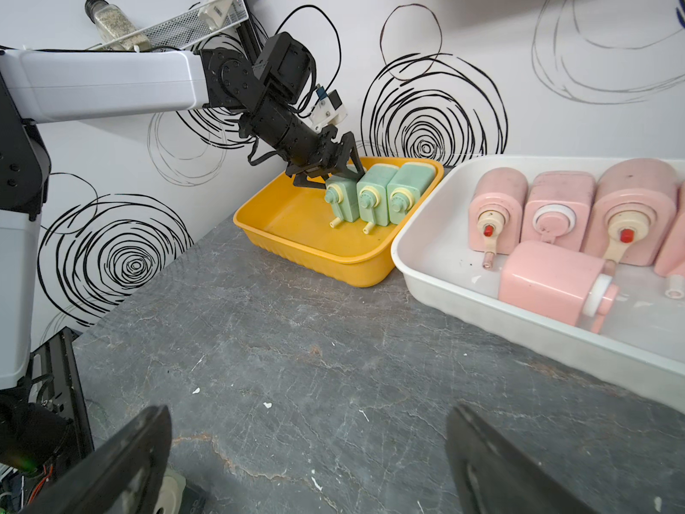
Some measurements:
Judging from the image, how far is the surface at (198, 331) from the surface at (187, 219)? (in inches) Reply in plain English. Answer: It's about 15.0 in.
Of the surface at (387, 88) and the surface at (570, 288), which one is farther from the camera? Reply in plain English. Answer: The surface at (387, 88) is further.
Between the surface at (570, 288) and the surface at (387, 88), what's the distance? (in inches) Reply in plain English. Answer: Close to 20.5 in.
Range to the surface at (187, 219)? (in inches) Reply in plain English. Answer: That's 28.4 in.
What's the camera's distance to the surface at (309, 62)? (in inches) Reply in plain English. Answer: 16.0 in.
